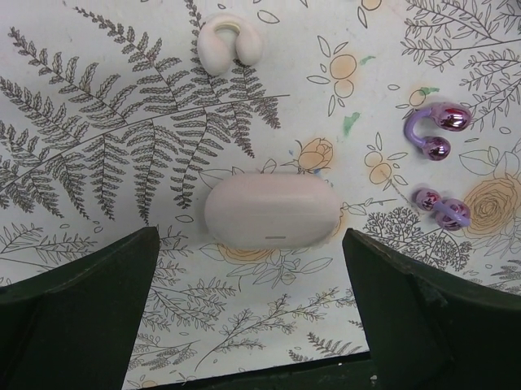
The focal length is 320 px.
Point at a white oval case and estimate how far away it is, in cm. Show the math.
Position in the image: (270, 213)
Edge pixels: (204, 213), (339, 209)
Size in pixels = √((339 - 204)² + (213 - 209)²) = 135 px
Actual size ≈ 6.7 cm
Depth = focal length · actual size / size in pixels = 320 · 6.7 / 135 = 15.9 cm
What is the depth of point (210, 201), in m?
0.153
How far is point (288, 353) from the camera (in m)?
0.224
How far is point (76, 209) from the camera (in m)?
0.164
